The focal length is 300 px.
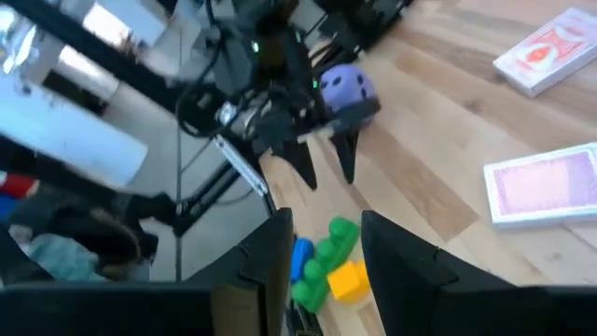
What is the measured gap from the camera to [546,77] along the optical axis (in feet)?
1.070

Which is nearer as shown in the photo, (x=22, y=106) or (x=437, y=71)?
(x=437, y=71)

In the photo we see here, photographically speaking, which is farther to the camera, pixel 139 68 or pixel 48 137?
pixel 48 137

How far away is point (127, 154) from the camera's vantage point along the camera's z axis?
13.275 ft

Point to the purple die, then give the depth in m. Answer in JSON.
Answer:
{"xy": [347, 89], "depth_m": 0.466}

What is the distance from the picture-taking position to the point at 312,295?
15.04 inches

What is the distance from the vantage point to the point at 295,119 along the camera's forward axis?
0.334 meters

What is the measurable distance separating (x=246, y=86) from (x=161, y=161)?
382.7 cm

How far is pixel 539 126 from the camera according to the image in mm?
324

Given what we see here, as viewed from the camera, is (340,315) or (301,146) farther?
(301,146)

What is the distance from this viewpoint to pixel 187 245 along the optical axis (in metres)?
2.434

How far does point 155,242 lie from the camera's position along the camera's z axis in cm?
162.1

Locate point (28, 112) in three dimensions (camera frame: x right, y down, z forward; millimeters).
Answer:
(-3027, -638, 3369)

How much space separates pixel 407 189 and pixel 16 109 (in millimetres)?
4415

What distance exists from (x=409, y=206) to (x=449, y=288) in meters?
0.345

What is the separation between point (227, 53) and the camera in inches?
12.71

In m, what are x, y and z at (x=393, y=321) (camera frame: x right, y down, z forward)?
(0.025, 0.040, 0.079)

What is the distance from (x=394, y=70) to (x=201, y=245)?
2.135m
